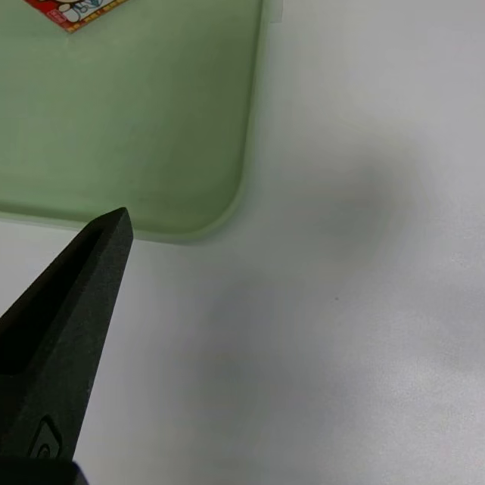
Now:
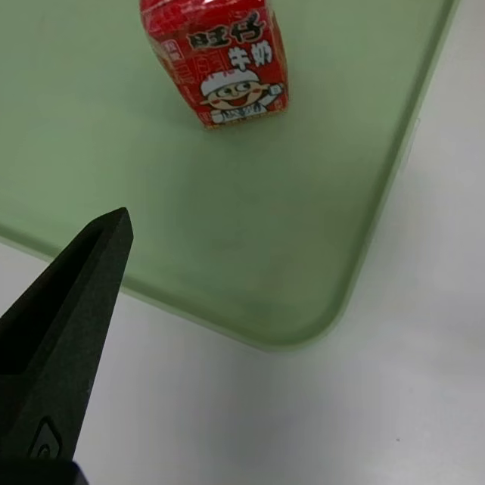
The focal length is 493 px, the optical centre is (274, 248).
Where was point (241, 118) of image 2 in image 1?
[98, 10]
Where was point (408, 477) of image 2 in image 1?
[352, 332]
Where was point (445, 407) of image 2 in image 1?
[373, 254]
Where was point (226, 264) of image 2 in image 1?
[123, 167]
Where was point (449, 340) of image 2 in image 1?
[363, 185]
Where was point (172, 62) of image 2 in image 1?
out of view
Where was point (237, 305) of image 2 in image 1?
[144, 206]
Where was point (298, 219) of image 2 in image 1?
[183, 102]
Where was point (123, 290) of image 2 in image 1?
[30, 221]
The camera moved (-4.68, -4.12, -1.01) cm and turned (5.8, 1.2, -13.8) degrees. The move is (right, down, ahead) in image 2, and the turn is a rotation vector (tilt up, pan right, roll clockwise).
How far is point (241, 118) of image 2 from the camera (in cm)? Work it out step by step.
Same point in image 1: (98, 10)
Lens distortion: small
Without the rotation = (98, 10) rotated by (-5.8, -1.2, 13.8) degrees = (149, 33)
Shift in x = 149 − 241 = -92 px
Pixels from centre = 149 − 274 = -125 px
Depth = (focal length × move right − pixels from centre × move ahead) / shift = (493 × (-4.68) − (-125) × (-1.01)) / (-92) = (-2307.24 − 126.25) / (-92) = -2433.49 / (-92) = 26.5 cm
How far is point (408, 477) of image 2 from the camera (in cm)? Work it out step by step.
Same point in image 1: (352, 332)
Lens distortion: small
Without the rotation = (352, 332) rotated by (-5.8, -1.2, 13.8) degrees = (315, 399)
Shift in x = 315 − 408 = -93 px
Pixels from centre = 315 − 274 = 41 px
Depth = (focal length × move right − pixels from centre × move ahead) / shift = (493 × (-4.68) − 41 × (-1.01)) / (-93) = (-2307.24 − (-41.41)) / (-93) = -2265.83 / (-93) = 24.4 cm
